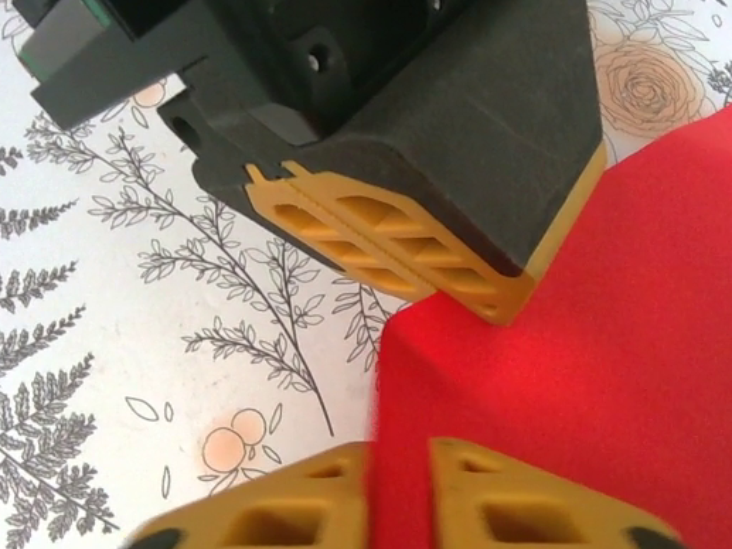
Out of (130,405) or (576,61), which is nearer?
(576,61)

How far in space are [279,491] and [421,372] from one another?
0.07 meters

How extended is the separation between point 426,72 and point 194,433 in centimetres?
10.2

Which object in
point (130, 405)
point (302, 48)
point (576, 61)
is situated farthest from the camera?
point (130, 405)

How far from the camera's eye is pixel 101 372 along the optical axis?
0.14 metres

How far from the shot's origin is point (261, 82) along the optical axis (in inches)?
2.49

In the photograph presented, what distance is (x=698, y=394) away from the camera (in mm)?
133

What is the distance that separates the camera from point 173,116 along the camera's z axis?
0.309 ft

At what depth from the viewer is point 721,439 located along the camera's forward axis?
5.08 inches

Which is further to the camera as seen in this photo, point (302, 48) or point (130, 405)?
point (130, 405)

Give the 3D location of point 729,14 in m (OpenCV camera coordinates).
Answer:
(0.130, -0.093, 0.189)

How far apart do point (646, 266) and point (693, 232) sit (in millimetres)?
18

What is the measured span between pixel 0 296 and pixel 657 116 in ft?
0.64

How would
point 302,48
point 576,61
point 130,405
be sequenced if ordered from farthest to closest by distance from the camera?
1. point 130,405
2. point 576,61
3. point 302,48

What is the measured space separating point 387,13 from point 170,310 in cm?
10.0

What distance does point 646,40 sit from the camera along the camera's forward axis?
18.3cm

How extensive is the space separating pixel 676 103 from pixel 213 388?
6.50 inches

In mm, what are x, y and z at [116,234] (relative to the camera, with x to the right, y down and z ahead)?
(-66, -11, 152)

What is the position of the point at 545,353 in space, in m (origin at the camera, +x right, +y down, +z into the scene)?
(0.045, 0.019, 0.136)

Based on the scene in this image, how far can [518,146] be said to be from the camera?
0.08 m

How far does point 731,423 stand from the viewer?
5.13 inches

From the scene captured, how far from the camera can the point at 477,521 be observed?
6.6 centimetres

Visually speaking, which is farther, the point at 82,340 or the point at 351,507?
the point at 82,340
